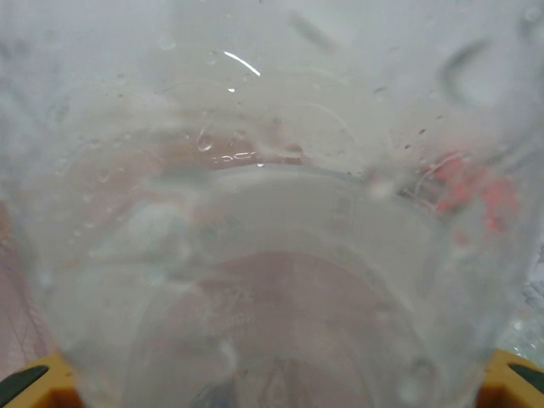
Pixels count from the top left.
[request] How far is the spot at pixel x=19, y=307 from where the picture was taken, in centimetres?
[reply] roughly 23.2 cm
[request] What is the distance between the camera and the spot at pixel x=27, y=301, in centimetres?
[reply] roughly 24.3 cm
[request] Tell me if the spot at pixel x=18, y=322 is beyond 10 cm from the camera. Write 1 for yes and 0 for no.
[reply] 1
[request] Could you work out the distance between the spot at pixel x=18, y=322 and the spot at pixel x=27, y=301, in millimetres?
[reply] roughly 16 mm
